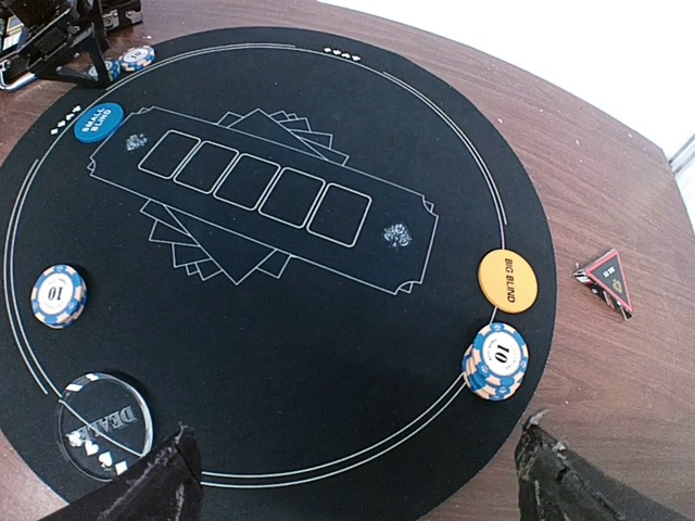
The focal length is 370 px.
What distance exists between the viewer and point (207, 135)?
0.267m

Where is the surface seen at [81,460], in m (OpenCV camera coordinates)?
(-0.148, 0.111, 0.142)

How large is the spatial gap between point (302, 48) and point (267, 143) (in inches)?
6.17

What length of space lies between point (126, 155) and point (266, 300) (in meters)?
0.168

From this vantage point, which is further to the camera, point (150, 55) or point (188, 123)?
point (150, 55)

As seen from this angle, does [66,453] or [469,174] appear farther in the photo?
[469,174]

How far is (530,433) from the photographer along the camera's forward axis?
0.086 m

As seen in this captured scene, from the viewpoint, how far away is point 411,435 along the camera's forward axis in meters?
0.188

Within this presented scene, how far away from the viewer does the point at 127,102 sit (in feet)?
0.898

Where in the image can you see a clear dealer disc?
(103,427)

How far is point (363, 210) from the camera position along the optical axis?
0.841 ft

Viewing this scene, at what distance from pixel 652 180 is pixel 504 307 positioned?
1.172ft

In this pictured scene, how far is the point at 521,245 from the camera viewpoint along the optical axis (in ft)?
0.877

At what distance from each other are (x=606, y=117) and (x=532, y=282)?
372 mm

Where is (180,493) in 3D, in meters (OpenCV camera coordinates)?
(-0.047, 0.064, 0.078)

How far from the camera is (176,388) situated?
17.8 centimetres

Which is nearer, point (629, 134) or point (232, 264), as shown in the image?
point (232, 264)

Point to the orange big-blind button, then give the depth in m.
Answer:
(507, 280), 0.246 m

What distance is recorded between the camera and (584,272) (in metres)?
0.260
